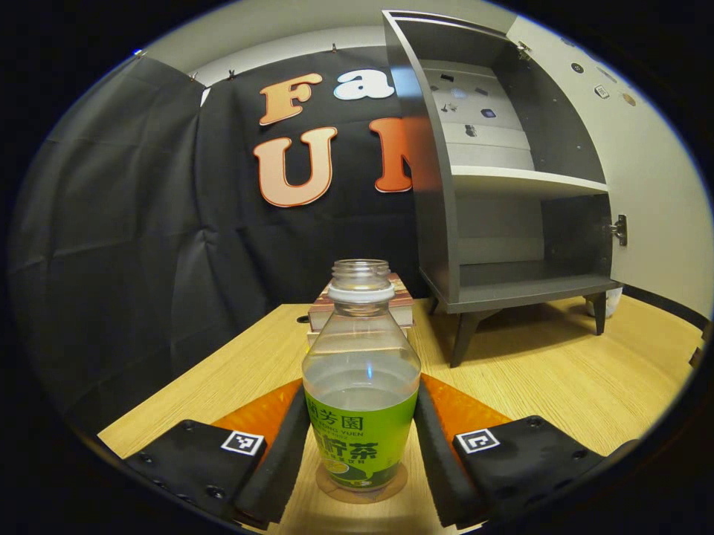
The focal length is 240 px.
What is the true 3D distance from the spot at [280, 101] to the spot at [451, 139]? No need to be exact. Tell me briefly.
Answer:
About 28 inches.
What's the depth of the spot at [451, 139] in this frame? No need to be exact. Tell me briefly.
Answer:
20 inches.
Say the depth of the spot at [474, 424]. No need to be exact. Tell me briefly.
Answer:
About 3 inches.
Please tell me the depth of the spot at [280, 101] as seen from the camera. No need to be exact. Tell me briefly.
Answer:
Maybe 28 inches.
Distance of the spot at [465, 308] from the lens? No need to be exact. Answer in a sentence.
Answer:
The depth is 12 inches.
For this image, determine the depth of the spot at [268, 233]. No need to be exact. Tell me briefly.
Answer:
31 inches, roughly.
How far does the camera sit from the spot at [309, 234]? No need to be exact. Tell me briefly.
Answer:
Close to 30 inches.
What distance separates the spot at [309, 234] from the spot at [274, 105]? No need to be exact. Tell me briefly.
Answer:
roughly 26 inches
